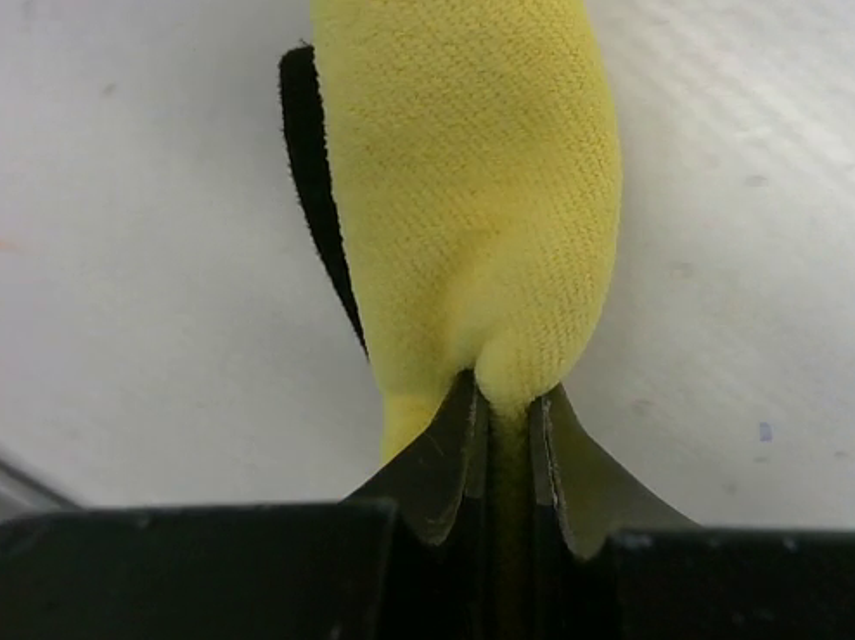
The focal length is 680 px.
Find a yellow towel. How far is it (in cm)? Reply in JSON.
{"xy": [475, 142], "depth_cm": 12.0}
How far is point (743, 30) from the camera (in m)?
0.142
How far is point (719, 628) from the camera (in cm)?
3.1
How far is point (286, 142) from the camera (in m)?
0.154
